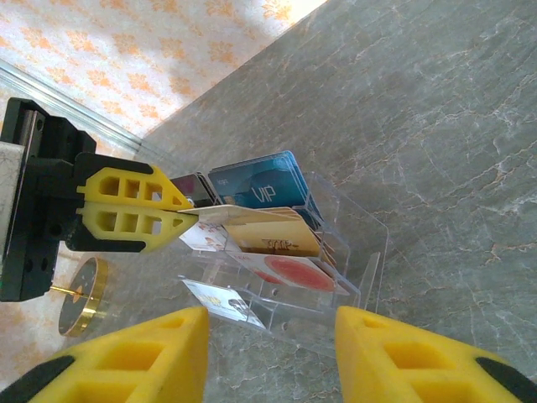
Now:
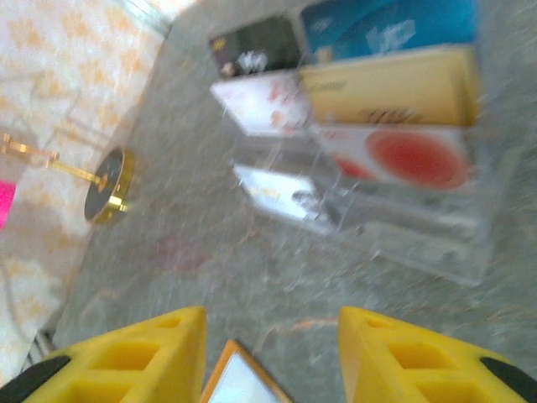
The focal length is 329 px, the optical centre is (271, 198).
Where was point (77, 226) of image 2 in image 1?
[51, 341]
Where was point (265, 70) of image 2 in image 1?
[194, 207]
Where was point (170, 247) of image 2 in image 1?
hidden
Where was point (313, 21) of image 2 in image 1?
[217, 179]
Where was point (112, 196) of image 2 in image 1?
[86, 307]
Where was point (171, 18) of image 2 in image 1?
[140, 137]
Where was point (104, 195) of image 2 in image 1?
[78, 305]
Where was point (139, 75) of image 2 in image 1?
hidden
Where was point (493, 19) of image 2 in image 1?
[360, 152]
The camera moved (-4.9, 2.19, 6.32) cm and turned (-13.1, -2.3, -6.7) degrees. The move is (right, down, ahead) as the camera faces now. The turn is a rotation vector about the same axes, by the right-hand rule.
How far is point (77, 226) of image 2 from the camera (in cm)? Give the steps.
Same point in image 1: (51, 341)
Lens distortion: small
Corrected for the turn = (51, 341) rotated by (13.1, 2.3, 6.7) degrees = (72, 233)
Parallax in y = 233 - 226 = 7 px, too small to triangulate
Estimated depth ≈ 69.4 cm
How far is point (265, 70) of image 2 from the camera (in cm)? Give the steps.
Same point in image 1: (194, 207)
Lens distortion: small
Corrected for the turn = (194, 207) rotated by (13.1, 2.3, 6.7) degrees = (210, 123)
Parallax in x = 210 - 265 = -55 px
Pixels from centre = 210 - 271 = -61 px
Depth = (focal length · move right - pixels from centre · move ahead) / parallax = (329 · (-4.9) - (-61) · 6.32) / (-55) = (-1612.1 - (-385.52)) / (-55) = -1226.58 / (-55) = 22.3 cm
